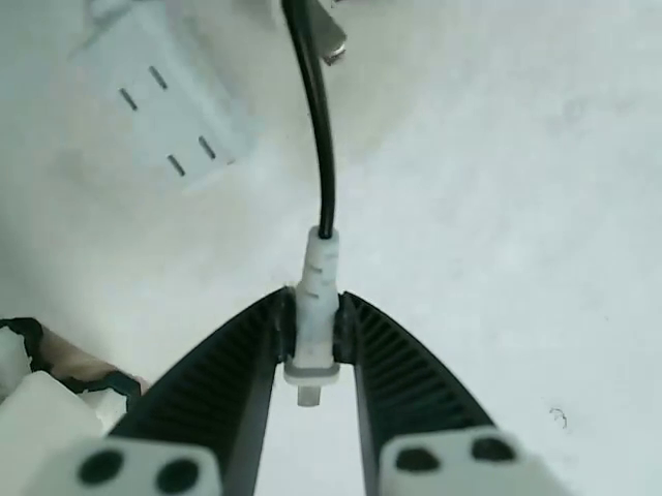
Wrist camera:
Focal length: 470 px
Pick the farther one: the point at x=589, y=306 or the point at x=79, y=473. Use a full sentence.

Given the point at x=589, y=306 and the point at x=79, y=473, the farther one from the lens is the point at x=589, y=306.

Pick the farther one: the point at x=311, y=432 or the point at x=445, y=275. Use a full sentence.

Given the point at x=311, y=432 and the point at x=445, y=275, the farther one from the lens is the point at x=311, y=432.

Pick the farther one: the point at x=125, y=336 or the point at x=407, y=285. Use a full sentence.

Given the point at x=125, y=336 and the point at x=407, y=285, the farther one from the lens is the point at x=125, y=336.

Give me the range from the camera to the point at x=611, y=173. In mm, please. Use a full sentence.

From where the picture was taken, the point at x=611, y=173 is about 148 mm away.

